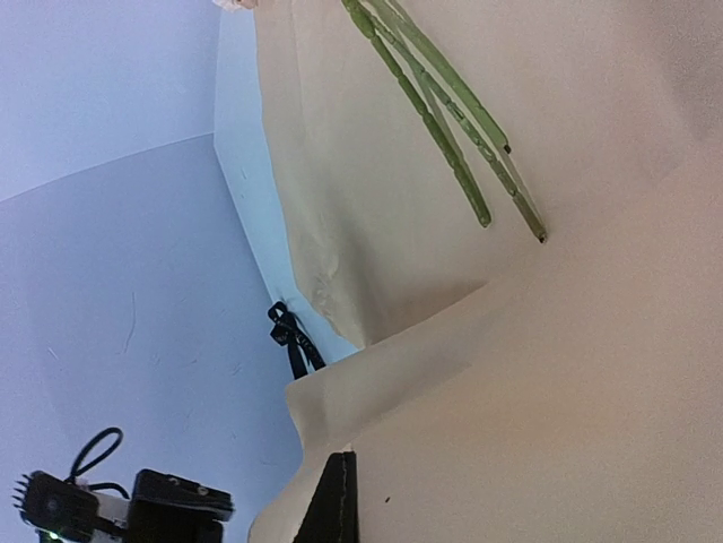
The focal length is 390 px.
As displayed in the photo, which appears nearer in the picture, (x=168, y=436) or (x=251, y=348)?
(x=168, y=436)

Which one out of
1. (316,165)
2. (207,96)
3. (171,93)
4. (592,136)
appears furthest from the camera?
(207,96)

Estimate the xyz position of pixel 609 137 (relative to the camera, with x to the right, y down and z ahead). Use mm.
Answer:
(96, -50, 118)

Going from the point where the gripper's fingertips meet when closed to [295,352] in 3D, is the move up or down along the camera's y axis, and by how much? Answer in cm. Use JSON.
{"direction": "down", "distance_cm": 8.4}

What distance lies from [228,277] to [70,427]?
0.43m

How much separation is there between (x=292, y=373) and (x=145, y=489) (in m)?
0.52

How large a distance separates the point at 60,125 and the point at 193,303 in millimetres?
443

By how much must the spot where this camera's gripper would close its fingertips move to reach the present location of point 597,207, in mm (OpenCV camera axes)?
(95, -77, 39)

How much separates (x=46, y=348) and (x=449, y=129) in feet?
2.52

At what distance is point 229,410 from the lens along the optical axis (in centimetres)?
65.9

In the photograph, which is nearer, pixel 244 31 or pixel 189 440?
pixel 244 31

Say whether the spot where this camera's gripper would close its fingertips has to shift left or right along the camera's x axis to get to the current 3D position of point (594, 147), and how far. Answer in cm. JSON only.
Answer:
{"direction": "right", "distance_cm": 9.1}

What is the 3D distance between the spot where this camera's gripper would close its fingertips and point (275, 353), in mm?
654

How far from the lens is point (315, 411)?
23.3 cm

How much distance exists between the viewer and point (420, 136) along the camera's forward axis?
0.21 meters

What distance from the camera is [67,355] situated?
1.915 ft

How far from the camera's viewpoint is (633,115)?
106 millimetres

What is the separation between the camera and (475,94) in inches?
6.64

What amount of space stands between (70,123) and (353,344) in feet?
2.17

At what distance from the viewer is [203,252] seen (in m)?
0.74

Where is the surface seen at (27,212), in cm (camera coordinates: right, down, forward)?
(-70.8, -13.1, 63.4)

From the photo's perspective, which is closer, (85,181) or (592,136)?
(592,136)

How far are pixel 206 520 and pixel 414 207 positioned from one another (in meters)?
0.26

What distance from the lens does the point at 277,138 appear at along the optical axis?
43.0 cm

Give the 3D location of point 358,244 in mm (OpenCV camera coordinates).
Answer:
(5, -23, 332)

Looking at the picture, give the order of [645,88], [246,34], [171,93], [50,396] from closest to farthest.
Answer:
[645,88] → [246,34] → [50,396] → [171,93]

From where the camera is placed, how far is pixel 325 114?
30.7 centimetres
